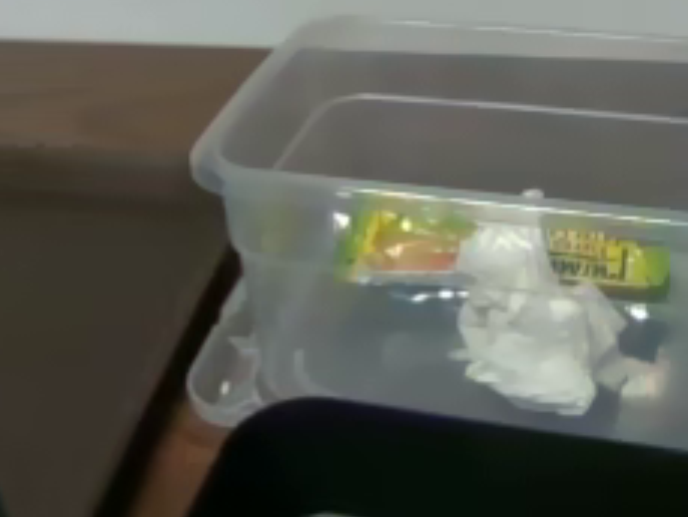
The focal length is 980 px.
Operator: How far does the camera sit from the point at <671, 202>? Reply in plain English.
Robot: I'd say 0.387 meters.
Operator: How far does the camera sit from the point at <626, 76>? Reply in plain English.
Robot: I'd say 0.360 meters.
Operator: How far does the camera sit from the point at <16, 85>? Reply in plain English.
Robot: I'd say 0.589 meters.
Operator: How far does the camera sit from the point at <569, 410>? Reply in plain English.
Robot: I'd say 0.305 meters.
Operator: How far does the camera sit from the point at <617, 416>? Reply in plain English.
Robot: I'd say 0.325 meters.
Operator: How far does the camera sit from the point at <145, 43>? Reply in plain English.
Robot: I'd say 0.634 meters.
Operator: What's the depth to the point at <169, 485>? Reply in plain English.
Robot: It's 0.327 meters away.
